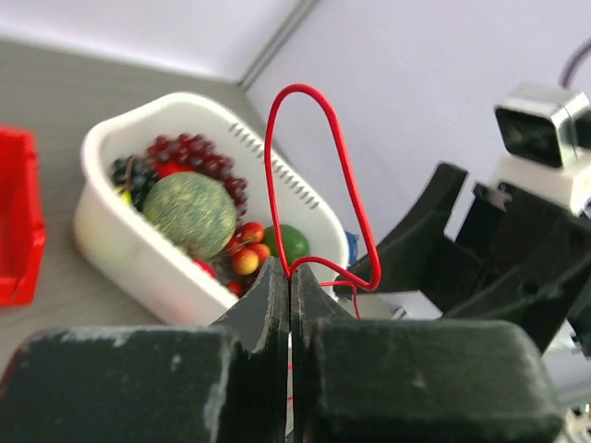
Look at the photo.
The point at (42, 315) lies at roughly 0.368 m from the camera.
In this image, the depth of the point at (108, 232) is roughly 0.363 m.
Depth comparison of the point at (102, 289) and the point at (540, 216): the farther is the point at (102, 289).
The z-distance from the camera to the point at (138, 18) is 0.667 m.
